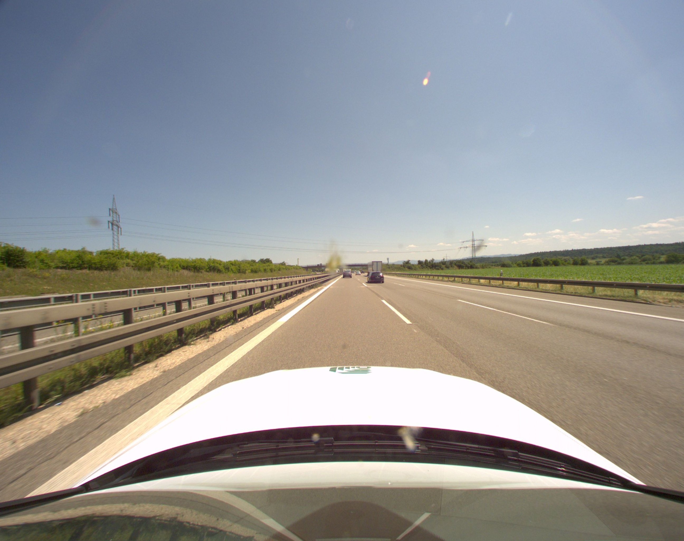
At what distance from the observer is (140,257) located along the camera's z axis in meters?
42.0

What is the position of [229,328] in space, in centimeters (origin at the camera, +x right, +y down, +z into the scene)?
(-328, 164, 714)

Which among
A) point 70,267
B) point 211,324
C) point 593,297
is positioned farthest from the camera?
point 70,267

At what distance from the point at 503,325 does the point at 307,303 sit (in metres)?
8.07

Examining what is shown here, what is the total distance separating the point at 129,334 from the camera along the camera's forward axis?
13.1 feet

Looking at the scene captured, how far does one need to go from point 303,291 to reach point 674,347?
1768cm

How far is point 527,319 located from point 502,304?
3.24 metres

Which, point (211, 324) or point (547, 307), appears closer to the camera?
point (211, 324)

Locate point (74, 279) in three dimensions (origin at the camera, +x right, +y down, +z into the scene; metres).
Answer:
(-29.86, 1.12, 28.09)

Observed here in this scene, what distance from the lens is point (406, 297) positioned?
45.4 ft

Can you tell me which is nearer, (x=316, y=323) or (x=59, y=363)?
(x=59, y=363)

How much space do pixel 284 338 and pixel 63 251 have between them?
46126mm

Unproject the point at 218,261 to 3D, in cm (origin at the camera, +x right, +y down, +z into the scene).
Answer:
(-3209, -171, 6386)

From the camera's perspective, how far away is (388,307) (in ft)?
34.0

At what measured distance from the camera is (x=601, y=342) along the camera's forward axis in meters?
5.08

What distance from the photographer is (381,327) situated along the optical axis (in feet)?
22.5

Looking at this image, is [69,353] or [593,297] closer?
[69,353]

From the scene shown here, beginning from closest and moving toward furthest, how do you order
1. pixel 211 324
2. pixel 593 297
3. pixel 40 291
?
pixel 211 324 → pixel 593 297 → pixel 40 291

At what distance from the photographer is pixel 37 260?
87.6ft

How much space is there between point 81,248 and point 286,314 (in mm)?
37249

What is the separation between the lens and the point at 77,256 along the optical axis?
30.9 metres

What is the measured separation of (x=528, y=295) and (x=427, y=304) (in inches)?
265

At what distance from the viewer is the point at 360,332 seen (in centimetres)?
624
